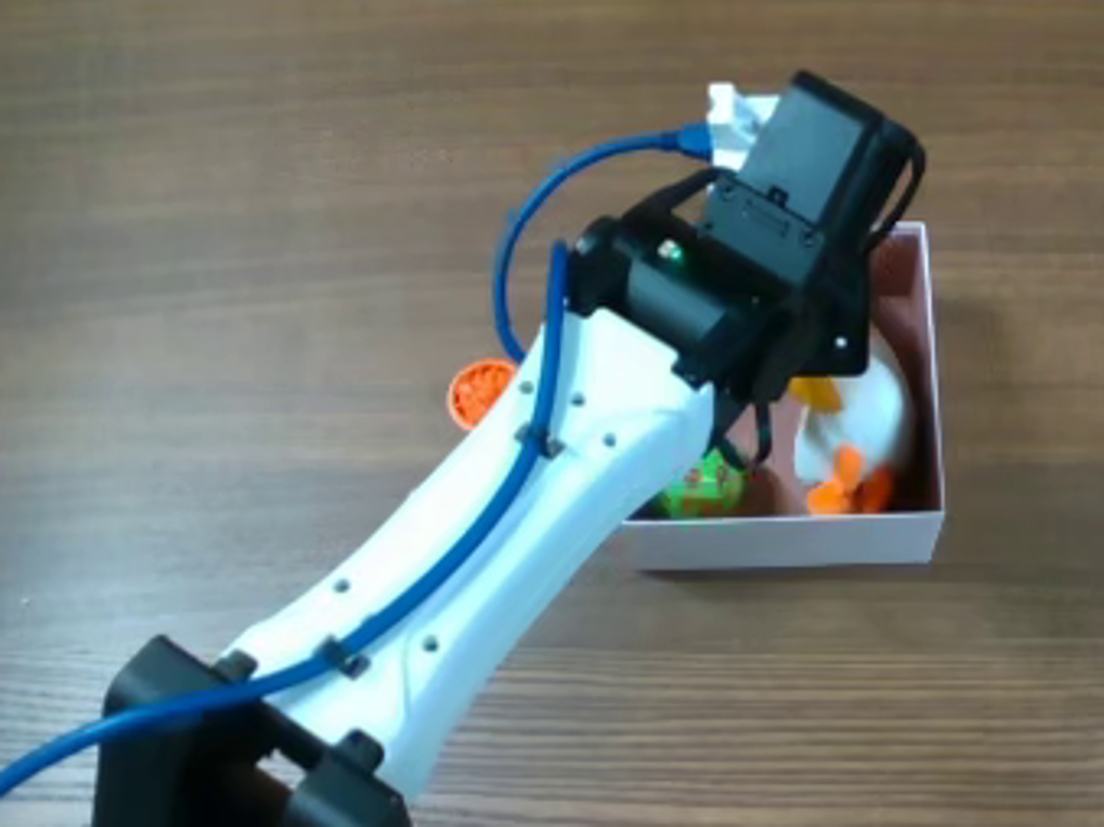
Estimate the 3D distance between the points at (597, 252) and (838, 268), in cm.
19.6
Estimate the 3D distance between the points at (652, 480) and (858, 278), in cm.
21.6
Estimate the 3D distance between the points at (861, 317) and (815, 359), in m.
0.03
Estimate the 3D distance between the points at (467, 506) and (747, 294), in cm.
12.7
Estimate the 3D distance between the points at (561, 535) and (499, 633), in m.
0.04
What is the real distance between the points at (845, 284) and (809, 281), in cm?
10.8
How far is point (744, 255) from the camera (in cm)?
53.7
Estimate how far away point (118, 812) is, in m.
0.45
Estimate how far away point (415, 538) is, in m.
0.46
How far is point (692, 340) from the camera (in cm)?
51.1
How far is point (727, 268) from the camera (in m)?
0.53
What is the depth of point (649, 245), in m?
0.53
